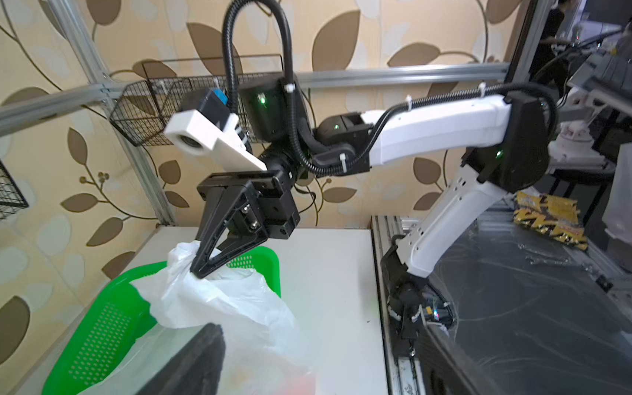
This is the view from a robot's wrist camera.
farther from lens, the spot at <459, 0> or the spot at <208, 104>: spot at <459, 0>
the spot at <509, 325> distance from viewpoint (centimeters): 50
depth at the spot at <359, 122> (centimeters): 33
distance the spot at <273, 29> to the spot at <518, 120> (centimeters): 52
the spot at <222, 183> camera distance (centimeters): 25
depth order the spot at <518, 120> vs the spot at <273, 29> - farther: spot at <273, 29>
